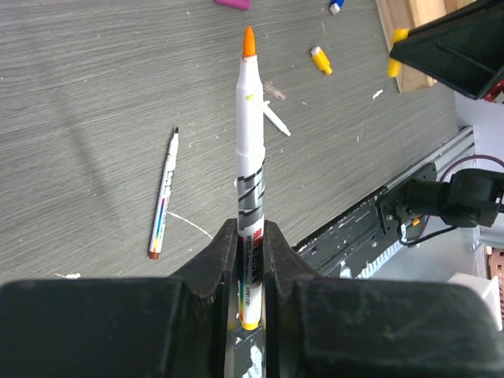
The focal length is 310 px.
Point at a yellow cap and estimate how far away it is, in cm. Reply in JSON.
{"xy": [319, 57], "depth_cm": 41.4}
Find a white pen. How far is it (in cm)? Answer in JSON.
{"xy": [268, 112], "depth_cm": 37.8}
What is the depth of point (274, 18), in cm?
38.1
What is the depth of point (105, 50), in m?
0.276
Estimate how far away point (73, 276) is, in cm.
27.4
